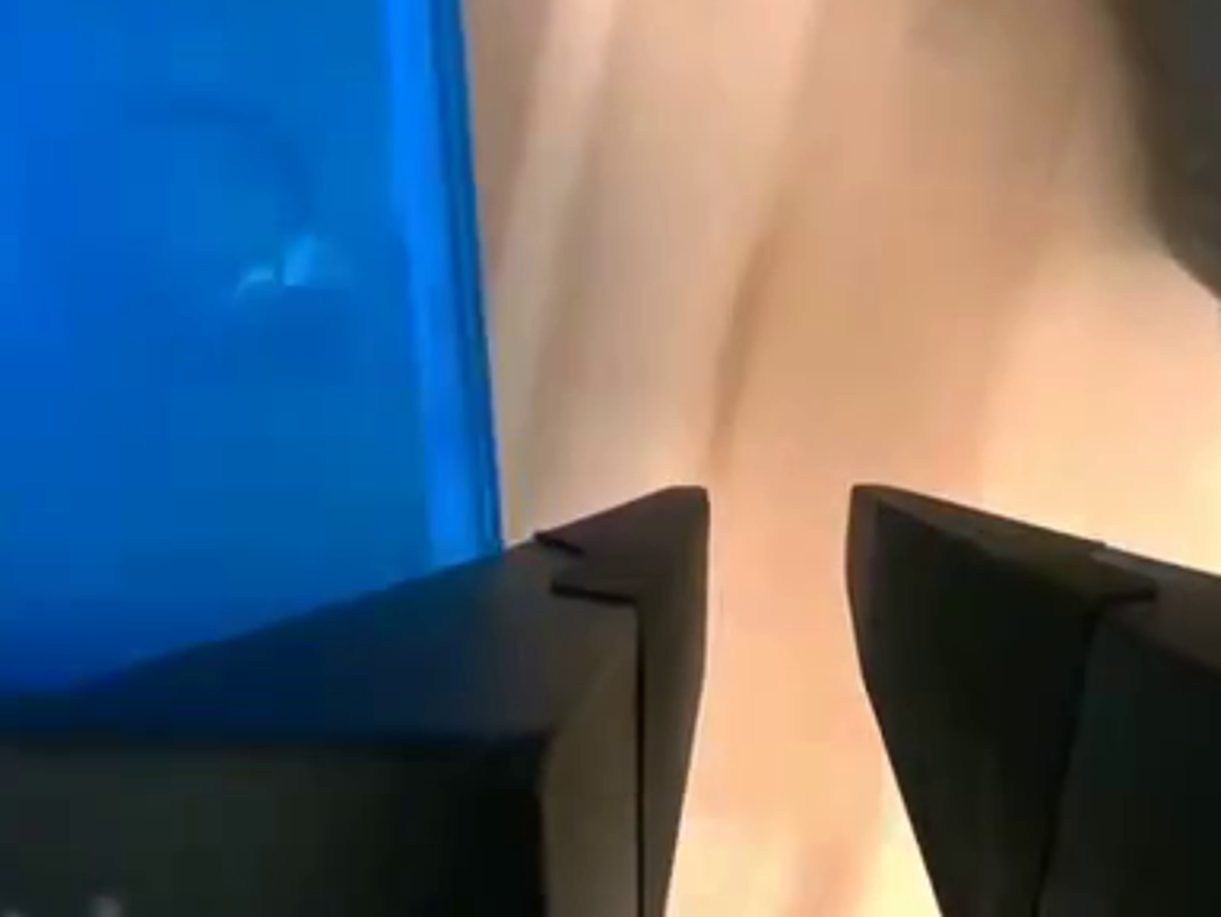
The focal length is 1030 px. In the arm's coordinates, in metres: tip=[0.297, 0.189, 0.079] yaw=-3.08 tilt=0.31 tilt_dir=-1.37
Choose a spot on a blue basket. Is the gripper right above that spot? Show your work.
Blue basket: pixel (42, 191)
Spot straight below the gripper: (763, 439)
Error right in the image ≈ -0.130 m
Error up in the image ≈ 0.047 m
Image right, in the arm's axes = (cos(yaw), sin(yaw)) = (cos(-3.08), sin(-3.08)) = (-0.998, -0.062)
Image up, in the arm's axes = (-sin(yaw), cos(yaw)) = (0.062, -0.998)
Move = error right · image right + error up · image up = -0.130 · (-0.998, -0.062) + 0.047 · (0.062, -0.998) = (0.133, -0.039) m
New position = tip + move = (0.297, 0.189) + (0.133, -0.039) = (0.430, 0.150) m
Length of the move = √(0.133² + (-0.039)²) = 0.139 m
Lined up (within 0.02 m)? 0.139 ≥ 0.02, so no
